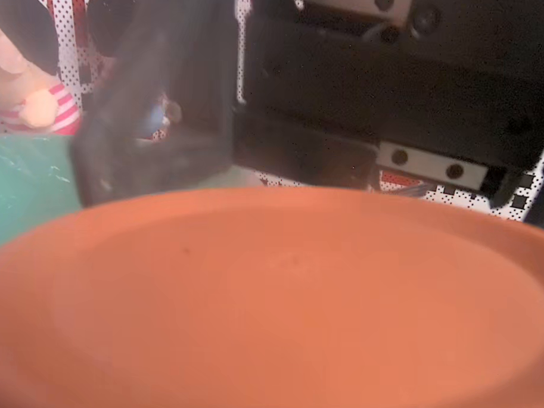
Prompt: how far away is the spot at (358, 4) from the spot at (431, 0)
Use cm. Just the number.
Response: 2.2

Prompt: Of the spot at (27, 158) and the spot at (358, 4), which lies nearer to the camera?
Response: spot at (358, 4)

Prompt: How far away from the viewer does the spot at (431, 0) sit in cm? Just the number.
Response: 11.0

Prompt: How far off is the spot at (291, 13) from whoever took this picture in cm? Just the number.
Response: 13.0

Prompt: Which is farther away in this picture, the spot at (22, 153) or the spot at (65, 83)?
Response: spot at (65, 83)

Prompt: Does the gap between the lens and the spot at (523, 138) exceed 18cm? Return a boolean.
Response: False

